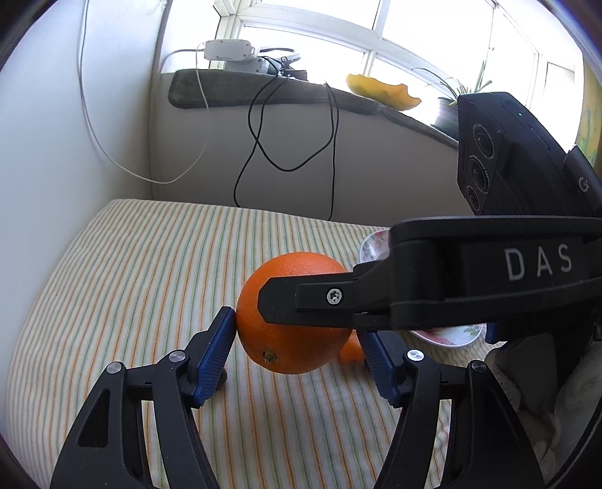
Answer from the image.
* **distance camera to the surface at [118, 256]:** 8 inches
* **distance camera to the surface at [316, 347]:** 4 inches
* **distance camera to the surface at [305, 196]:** 20 inches
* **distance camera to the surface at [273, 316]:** 3 inches
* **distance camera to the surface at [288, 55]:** 22 inches
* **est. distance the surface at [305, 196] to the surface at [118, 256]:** 16 inches
